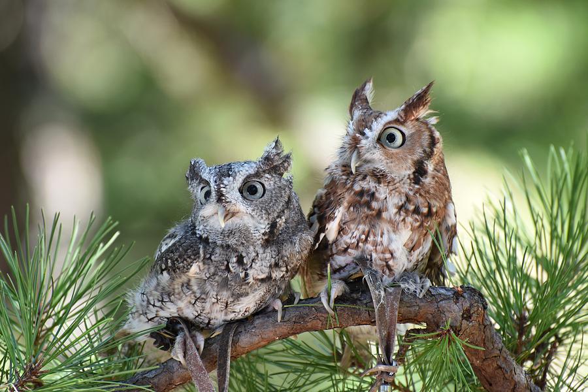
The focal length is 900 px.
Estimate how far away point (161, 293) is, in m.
0.657
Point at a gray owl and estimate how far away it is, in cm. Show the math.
Location: (227, 248)
Endpoints: (139, 330), (290, 154)
Span in the image = √((290 − 139)² + (330 − 154)²) = 232 px
Actual span ≈ 17.0 cm
Depth = focal length × actual span ÷ span in the image = 900 × 17.0 ÷ 232 = 65.9 cm
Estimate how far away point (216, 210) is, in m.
0.653
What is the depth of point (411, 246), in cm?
67.8
